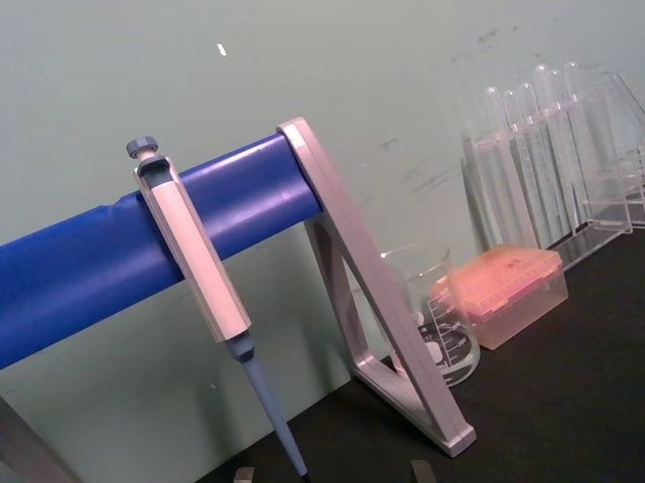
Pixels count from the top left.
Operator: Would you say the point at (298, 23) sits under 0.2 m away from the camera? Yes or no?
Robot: no
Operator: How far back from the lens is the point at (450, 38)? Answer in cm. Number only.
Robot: 39.6
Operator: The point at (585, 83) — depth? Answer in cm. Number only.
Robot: 45.2
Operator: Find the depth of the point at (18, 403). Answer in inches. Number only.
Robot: 12.7
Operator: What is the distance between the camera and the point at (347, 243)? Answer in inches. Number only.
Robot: 9.5
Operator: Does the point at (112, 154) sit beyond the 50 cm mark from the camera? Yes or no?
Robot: no
